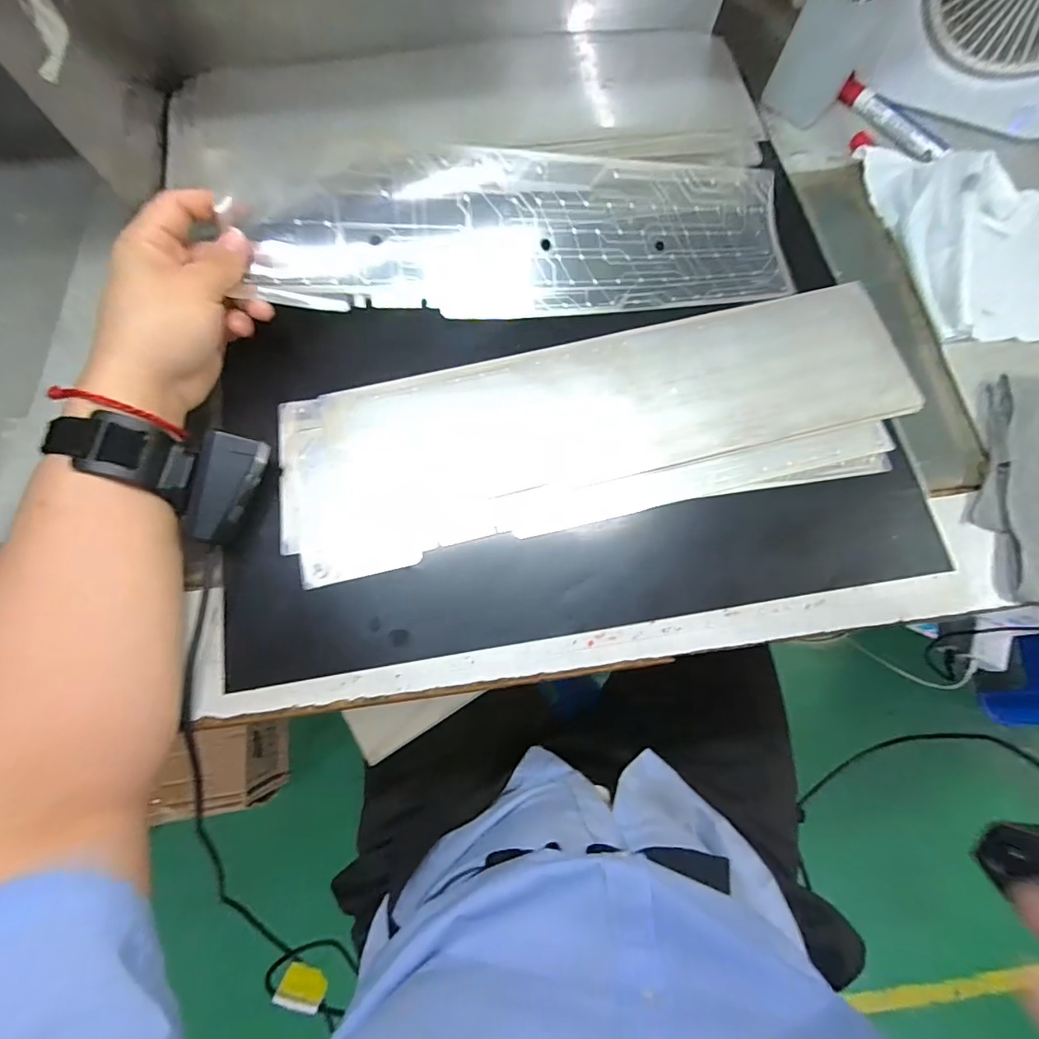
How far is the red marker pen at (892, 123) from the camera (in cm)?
43.0
